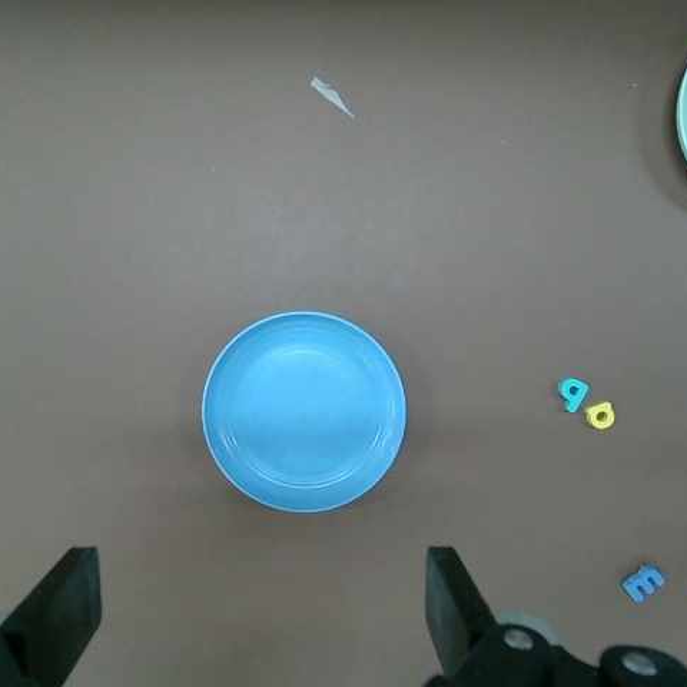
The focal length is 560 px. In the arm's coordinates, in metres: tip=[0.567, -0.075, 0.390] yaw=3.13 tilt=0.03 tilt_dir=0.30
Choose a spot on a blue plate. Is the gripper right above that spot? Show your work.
Blue plate: pixel (302, 397)
Where the gripper would land: (300, 373)
Offset right in the image ≈ 0.001 m
Offset up in the image ≈ -0.024 m
Image right, in the arm's axes = (cos(yaw), sin(yaw)) = (cos(3.13), sin(3.13)) = (-1.000, 0.012)
Image up, in the arm's axes = (-sin(yaw), cos(yaw)) = (-0.012, -1.000)
Move = offset right × image right + offset up × image up = 0.001 × (-1.000, 0.012) + (-0.024) × (-0.012, -1.000) = (-0.001, 0.024) m
Target = tip + move = (0.567, -0.075) + (-0.001, 0.024) = (0.566, -0.051) m
Distance to move = √((-0.001)² + 0.024²) = 0.024 m
Lined up (within 0.02 m)? 0.024 ≥ 0.02, so no
